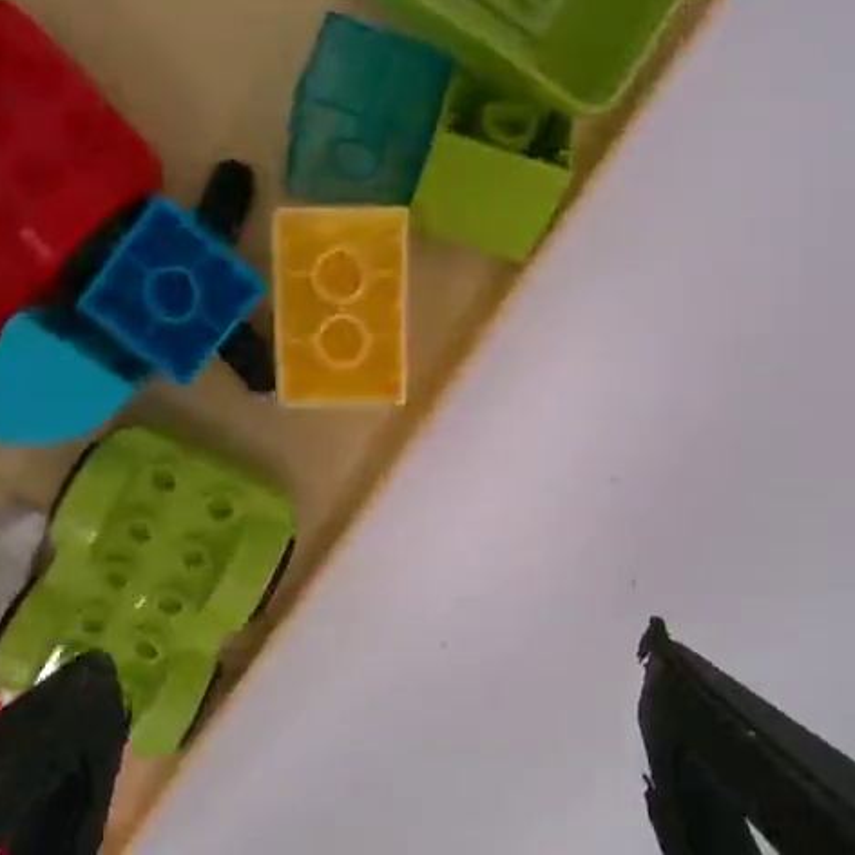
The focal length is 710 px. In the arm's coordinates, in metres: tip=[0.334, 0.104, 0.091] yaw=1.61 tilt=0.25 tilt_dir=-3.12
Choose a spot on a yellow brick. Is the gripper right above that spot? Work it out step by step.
Yellow brick: at (341, 308)
Spot straight below the gripper: (380, 465)
Offset right in the picture ≈ -0.009 m
Offset up in the picture ≈ 0.046 m
Picture right, in the arm's axes = (cos(yaw), sin(yaw)) = (cos(1.61), sin(1.61)) = (-0.039, 0.999)
Picture up, in the arm's axes = (-sin(yaw), cos(yaw)) = (-0.999, -0.039)
Move = offset right × picture right + offset up × picture up = -0.009 × (-0.039, 0.999) + 0.046 × (-0.999, -0.039) = (-0.046, -0.011) m
New position = tip + move = (0.334, 0.104) + (-0.046, -0.011) = (0.288, 0.093) m
Distance to move = √((-0.046)² + (-0.011)²) = 0.047 m
Lined up (within 0.02 m)? 0.047 ≥ 0.02, so no
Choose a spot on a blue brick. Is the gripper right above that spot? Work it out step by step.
Blue brick: at (172, 290)
Spot straight below the gripper: (380, 465)
Offset right in the picture ≈ -0.049 m
Offset up in the picture ≈ 0.051 m
Picture right, in the arm's axes = (cos(yaw), sin(yaw)) = (cos(1.61), sin(1.61)) = (-0.039, 0.999)
Picture up, in the arm's axes = (-sin(yaw), cos(yaw)) = (-0.999, -0.039)
Move = offset right × picture right + offset up × picture up = -0.049 × (-0.039, 0.999) + 0.051 × (-0.999, -0.039) = (-0.049, -0.051) m
New position = tip + move = (0.334, 0.104) + (-0.049, -0.051) = (0.285, 0.053) m
Distance to move = √((-0.049)² + (-0.051)²) = 0.071 m
Lined up (within 0.02 m)? 0.071 ≥ 0.02, so no
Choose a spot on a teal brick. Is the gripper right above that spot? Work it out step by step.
Teal brick: at (365, 115)
Spot straight below the gripper: (380, 465)
Offset right in the picture ≈ -0.002 m
Offset up in the picture ≈ 0.092 m
Picture right, in the arm's axes = (cos(yaw), sin(yaw)) = (cos(1.61), sin(1.61)) = (-0.039, 0.999)
Picture up, in the arm's axes = (-sin(yaw), cos(yaw)) = (-0.999, -0.039)
Move = offset right × picture right + offset up × picture up = -0.002 × (-0.039, 0.999) + 0.092 × (-0.999, -0.039) = (-0.092, -0.006) m
New position = tip + move = (0.334, 0.104) + (-0.092, -0.006) = (0.242, 0.098) m
Distance to move = √((-0.092)² + (-0.006)²) = 0.092 m
Lined up (within 0.02 m)? 0.092 ≥ 0.02, so no
